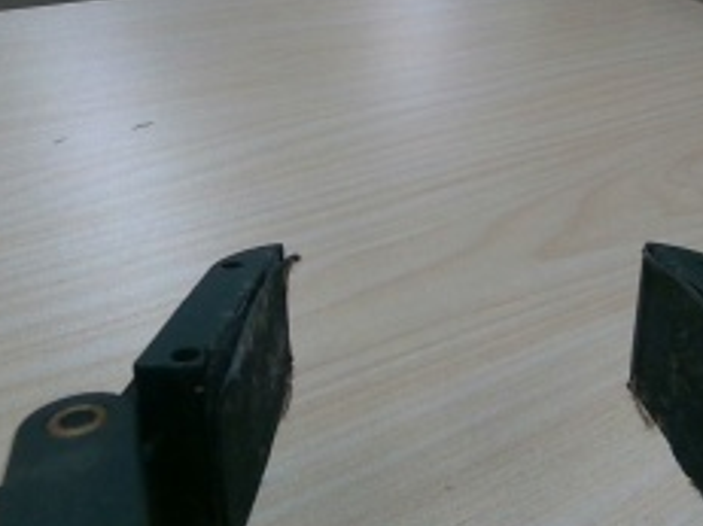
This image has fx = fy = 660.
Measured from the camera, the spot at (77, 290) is 20.0 centimetres away.
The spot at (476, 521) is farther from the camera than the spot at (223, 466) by 6.7 centimetres.
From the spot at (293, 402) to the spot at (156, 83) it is 21.4 centimetres.
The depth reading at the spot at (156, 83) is 32.3 centimetres.
